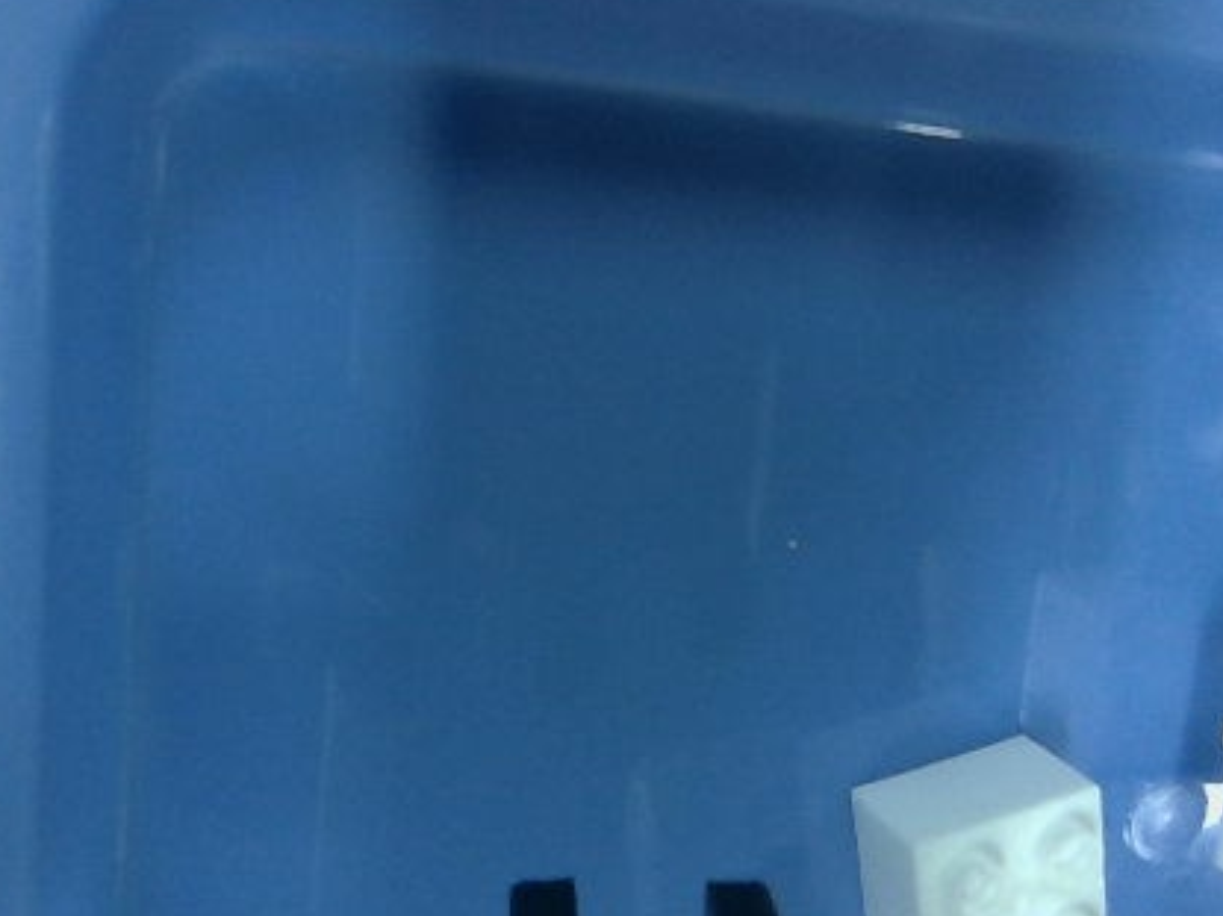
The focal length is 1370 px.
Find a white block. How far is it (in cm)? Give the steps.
Pixel: (982, 843)
Edge pixels: (865, 903), (1101, 854)
Size in the image = sqrt((1101 - 865)**2 + (903 - 854)**2) = 241 px
Physical size ~ 3.6 cm
Distance from the camera = focal length * physical size / size in the image = 1370 * 3.6 / 241 = 20.5 cm
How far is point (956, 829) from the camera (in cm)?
20.1
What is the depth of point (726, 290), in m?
0.190
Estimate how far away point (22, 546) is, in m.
0.142
